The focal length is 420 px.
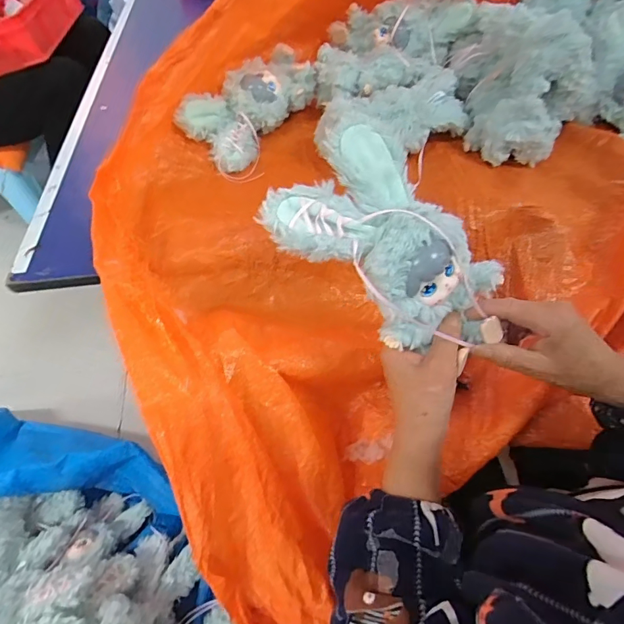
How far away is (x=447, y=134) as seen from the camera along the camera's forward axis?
23.18 inches

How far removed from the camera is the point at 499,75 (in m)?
0.557

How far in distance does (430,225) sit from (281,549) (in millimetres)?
292

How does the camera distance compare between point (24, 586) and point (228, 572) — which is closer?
point (228, 572)

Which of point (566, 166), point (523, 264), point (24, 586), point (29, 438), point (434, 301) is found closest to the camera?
point (434, 301)

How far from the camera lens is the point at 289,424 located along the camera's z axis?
39.5 centimetres

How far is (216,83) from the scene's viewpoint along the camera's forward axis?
586mm

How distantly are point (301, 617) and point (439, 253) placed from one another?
0.333 meters

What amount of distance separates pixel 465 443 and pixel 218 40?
556mm

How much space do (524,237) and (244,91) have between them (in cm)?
40.2

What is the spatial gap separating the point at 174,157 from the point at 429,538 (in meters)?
0.503

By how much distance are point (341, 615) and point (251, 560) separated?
0.094 meters

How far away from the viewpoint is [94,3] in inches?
50.24

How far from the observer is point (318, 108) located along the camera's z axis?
0.638m

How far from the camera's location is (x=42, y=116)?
106.4cm

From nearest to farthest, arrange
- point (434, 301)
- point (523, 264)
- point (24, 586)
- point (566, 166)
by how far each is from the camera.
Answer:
point (434, 301) < point (523, 264) < point (566, 166) < point (24, 586)

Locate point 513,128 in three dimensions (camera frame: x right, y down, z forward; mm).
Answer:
(245, -223, 509)

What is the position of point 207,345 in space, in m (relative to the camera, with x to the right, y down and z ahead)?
(-0.097, 0.031, 0.389)

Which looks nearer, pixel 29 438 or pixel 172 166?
pixel 172 166

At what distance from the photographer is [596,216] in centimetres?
47.9

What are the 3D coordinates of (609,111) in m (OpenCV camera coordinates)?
(0.392, -0.264, 0.552)

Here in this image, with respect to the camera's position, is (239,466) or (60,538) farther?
(60,538)

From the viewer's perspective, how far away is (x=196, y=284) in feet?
1.538
